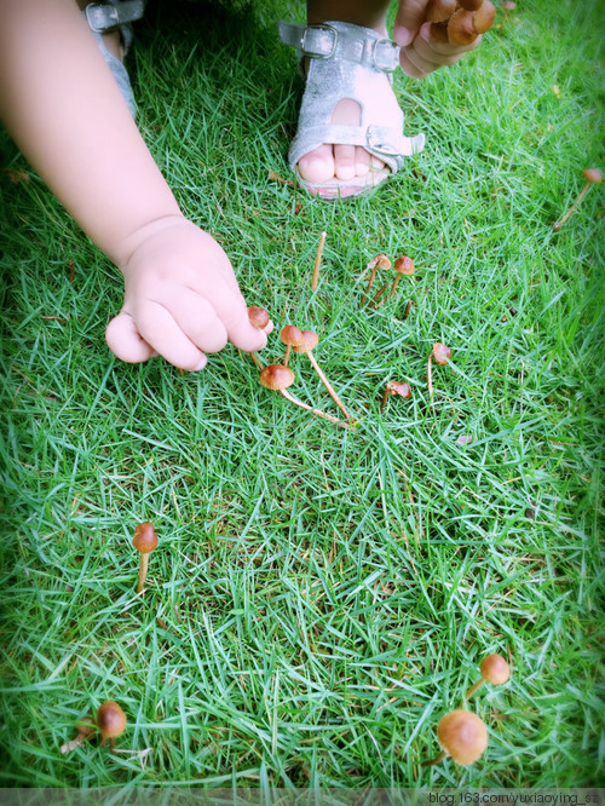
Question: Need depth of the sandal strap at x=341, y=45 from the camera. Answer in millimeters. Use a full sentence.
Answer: The sandal strap at x=341, y=45 lies at roughly 389 millimeters from the camera.

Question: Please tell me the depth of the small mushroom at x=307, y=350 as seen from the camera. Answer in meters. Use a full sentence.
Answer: The distance from the camera to the small mushroom at x=307, y=350 is 0.296 meters.

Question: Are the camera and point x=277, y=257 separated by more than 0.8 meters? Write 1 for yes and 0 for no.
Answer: 0

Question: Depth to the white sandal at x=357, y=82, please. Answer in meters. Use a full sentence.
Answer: Relative to the camera, the white sandal at x=357, y=82 sits at a depth of 0.389 meters.

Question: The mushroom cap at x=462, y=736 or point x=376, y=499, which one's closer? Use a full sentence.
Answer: Between point x=376, y=499 and the mushroom cap at x=462, y=736, the one more in the foreground is the mushroom cap at x=462, y=736.

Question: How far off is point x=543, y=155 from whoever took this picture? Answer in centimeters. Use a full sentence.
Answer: The z-distance from the camera to point x=543, y=155 is 40.8 centimeters.

